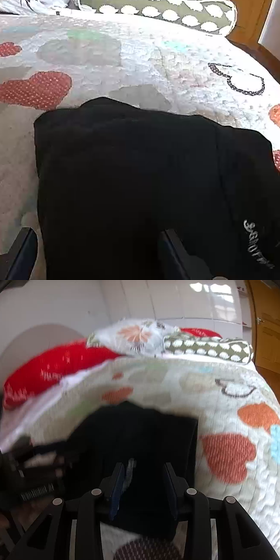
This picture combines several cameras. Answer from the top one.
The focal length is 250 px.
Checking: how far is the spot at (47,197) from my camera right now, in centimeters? 12.9 cm
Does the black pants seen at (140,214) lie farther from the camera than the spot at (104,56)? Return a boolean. false
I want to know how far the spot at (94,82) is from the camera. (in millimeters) 296 mm
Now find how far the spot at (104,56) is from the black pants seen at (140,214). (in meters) 0.283 m
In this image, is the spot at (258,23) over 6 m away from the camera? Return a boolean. false
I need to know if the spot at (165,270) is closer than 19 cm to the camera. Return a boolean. true
